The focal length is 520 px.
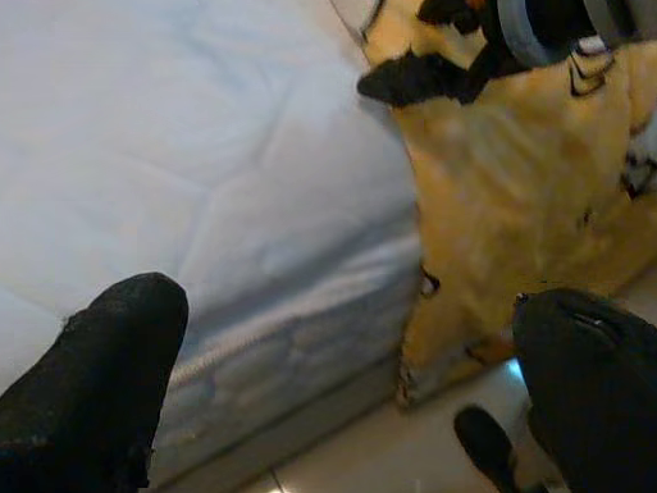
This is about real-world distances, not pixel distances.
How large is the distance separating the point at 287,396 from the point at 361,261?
184 millimetres

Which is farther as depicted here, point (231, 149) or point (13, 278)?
point (231, 149)

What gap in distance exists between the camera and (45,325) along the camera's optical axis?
0.294 m

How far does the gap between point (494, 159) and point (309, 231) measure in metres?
0.141

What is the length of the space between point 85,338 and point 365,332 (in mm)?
403

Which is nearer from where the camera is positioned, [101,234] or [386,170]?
[101,234]

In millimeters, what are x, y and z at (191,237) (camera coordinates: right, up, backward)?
(-85, 5, -319)

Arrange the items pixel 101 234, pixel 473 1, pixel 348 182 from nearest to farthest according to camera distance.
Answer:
pixel 473 1 → pixel 101 234 → pixel 348 182

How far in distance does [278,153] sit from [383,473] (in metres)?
0.622

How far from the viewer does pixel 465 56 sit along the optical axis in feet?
0.969

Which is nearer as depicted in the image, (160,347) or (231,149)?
(160,347)

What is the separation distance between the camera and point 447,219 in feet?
1.240

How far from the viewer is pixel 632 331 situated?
0.077 m

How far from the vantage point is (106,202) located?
0.317 meters

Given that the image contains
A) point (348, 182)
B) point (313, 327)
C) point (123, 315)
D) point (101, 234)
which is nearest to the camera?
point (123, 315)

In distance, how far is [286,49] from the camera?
371mm

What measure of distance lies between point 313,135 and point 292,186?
0.125 feet

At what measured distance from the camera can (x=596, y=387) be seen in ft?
0.247

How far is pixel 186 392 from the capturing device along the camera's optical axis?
1.212 ft

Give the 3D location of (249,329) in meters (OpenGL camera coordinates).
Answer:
(-0.056, -0.059, -0.361)

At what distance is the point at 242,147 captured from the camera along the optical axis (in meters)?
0.339

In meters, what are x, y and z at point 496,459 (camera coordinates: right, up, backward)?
(0.253, -0.322, -0.786)

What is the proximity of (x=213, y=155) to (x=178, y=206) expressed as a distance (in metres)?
0.041
